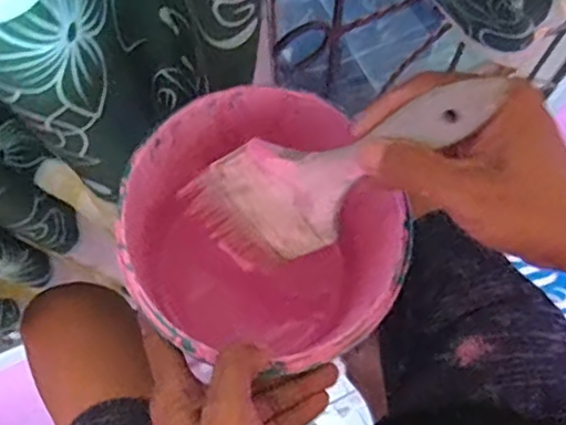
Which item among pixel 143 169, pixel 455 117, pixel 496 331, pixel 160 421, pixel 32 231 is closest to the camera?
pixel 455 117

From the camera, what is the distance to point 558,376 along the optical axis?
1.446 ft

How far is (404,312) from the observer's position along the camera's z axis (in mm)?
473

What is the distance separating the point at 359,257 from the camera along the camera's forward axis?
487 millimetres

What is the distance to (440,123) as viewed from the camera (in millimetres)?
300

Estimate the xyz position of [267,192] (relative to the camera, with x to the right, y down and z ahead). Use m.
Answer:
(-0.009, -0.011, 0.369)

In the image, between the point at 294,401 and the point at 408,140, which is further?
the point at 294,401

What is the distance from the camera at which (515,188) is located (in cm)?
29.9

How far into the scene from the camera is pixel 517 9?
486 mm

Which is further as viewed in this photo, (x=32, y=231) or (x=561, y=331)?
(x=32, y=231)

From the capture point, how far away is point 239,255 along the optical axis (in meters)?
0.415

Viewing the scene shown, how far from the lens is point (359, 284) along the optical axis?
48.1cm

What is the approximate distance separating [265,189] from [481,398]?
0.663 feet

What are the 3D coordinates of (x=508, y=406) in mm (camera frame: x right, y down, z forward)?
(144, 124, 426)

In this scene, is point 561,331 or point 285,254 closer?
point 285,254

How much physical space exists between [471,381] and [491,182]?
187mm

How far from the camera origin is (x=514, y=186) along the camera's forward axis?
0.981ft

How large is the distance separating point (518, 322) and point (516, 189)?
0.189 meters

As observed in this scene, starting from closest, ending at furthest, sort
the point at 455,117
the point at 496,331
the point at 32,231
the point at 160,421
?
the point at 455,117, the point at 160,421, the point at 496,331, the point at 32,231

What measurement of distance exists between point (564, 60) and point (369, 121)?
1.097m

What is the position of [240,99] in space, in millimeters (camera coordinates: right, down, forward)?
(-26, -69, 404)

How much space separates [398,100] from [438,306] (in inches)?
7.52

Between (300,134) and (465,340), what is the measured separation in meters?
0.177
